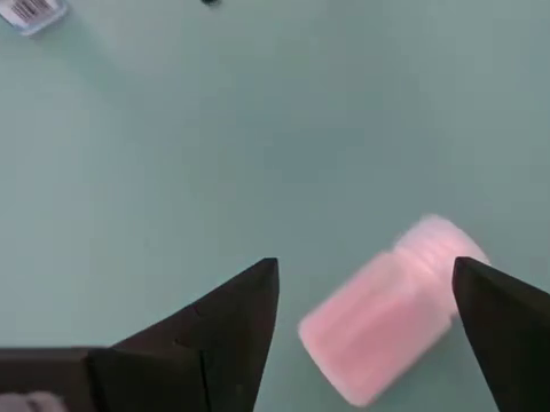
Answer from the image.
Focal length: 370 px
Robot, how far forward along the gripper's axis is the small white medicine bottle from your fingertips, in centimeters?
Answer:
0.7
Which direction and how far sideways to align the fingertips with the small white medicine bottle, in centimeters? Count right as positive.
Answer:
+0.9
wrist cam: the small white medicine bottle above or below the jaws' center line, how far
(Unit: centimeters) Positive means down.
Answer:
+1.9
